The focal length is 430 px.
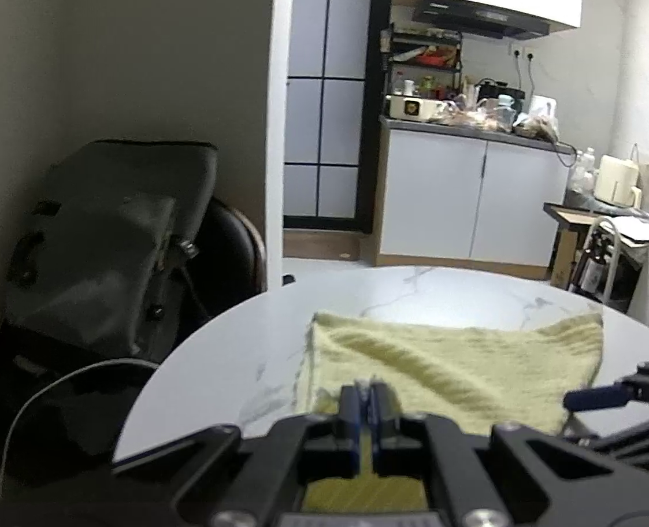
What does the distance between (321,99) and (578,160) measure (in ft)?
5.054

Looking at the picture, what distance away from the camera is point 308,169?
2585 millimetres

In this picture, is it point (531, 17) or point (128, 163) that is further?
point (531, 17)

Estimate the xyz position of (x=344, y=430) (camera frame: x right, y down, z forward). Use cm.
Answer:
(0.5, 4.2, 10.2)

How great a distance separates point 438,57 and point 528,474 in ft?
8.093

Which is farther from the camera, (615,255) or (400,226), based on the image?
(400,226)

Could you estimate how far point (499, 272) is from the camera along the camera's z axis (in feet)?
7.156

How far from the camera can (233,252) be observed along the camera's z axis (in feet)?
2.415

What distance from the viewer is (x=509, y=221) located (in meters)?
2.063

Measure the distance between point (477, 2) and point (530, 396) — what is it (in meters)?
2.105

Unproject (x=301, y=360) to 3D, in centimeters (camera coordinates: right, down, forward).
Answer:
(-2.0, 8.0, 34.7)

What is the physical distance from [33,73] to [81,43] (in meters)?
0.127

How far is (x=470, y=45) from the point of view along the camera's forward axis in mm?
2144

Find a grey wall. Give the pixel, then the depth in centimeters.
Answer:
[75, 61], 72.1 centimeters

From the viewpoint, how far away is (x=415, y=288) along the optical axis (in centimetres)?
48.5

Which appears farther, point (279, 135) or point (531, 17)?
point (531, 17)

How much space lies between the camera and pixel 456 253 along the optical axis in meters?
2.166

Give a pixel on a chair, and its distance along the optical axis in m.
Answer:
(237, 246), 0.741 m

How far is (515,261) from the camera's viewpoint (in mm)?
2153
